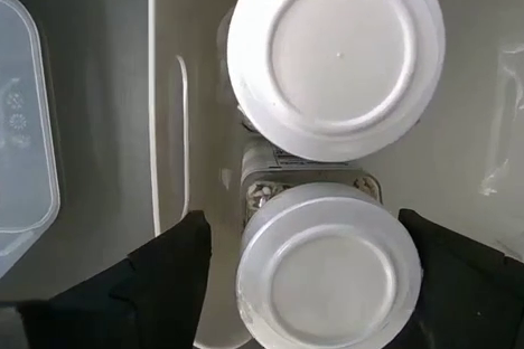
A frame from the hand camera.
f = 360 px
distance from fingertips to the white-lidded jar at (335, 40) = 6 centimeters.
